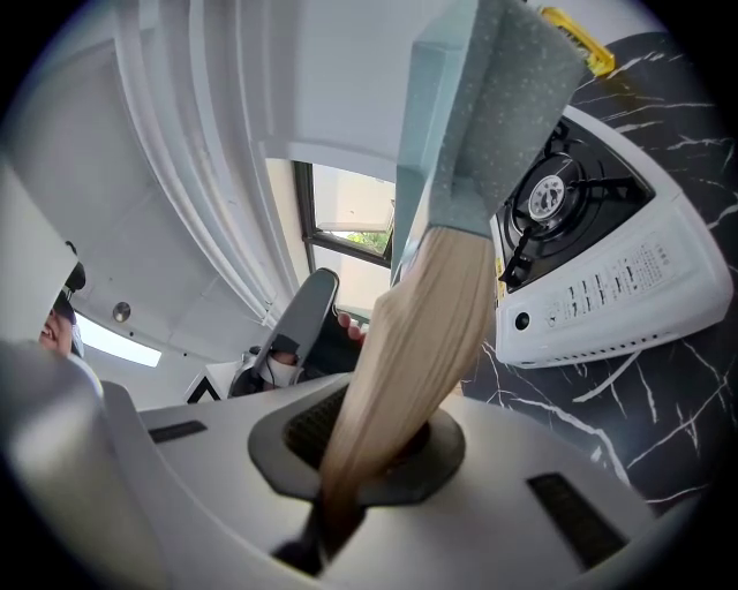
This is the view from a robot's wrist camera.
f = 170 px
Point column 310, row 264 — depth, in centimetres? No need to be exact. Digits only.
229
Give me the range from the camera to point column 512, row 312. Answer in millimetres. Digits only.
193
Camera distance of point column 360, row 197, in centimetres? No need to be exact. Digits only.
137
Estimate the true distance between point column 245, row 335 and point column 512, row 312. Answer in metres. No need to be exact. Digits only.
4.73
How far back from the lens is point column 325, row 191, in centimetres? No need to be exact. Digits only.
138
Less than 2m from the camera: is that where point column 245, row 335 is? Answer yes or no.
No.
